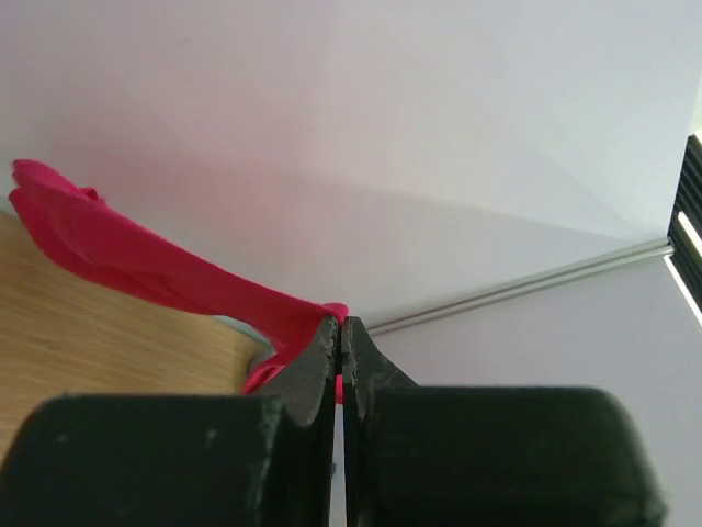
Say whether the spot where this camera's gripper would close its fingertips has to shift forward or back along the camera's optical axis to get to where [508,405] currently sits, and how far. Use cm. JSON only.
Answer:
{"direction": "back", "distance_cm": 11.6}

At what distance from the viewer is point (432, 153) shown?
64.3cm

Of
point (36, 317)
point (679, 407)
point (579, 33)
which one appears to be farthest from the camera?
point (679, 407)

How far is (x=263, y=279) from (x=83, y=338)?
343mm

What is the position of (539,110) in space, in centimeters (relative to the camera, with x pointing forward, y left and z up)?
(59.2, -25.9, 21.5)

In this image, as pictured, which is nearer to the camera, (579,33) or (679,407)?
(579,33)

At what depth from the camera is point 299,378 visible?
8.8 cm

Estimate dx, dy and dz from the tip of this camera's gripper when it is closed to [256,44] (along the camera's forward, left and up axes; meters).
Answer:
(0.330, 0.104, 0.266)

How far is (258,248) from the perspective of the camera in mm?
807

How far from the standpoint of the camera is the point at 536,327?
3.119 ft

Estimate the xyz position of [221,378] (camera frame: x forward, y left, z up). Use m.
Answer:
(0.912, 0.278, -0.238)

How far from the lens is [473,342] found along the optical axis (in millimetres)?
1008

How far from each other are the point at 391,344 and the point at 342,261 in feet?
1.110

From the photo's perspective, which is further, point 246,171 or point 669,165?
point 669,165

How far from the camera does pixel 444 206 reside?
75.1 cm

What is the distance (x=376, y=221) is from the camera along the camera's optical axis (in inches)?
30.24

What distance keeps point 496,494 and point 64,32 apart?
0.586 meters

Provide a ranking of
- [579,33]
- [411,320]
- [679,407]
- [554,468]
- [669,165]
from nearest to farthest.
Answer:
[554,468] → [579,33] → [669,165] → [679,407] → [411,320]

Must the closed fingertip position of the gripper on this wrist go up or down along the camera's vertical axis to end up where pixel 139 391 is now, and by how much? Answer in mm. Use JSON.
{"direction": "down", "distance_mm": 194}

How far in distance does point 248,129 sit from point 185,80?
97 millimetres

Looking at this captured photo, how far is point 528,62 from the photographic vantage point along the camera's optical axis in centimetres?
52.9

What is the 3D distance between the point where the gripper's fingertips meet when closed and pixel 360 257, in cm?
71.6

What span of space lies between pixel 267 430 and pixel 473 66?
0.580 m

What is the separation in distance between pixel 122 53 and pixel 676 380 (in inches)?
40.31

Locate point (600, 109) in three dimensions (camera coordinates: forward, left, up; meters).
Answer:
(0.599, -0.349, 0.220)

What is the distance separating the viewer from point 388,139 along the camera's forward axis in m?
0.613

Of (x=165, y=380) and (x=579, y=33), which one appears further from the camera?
(x=165, y=380)
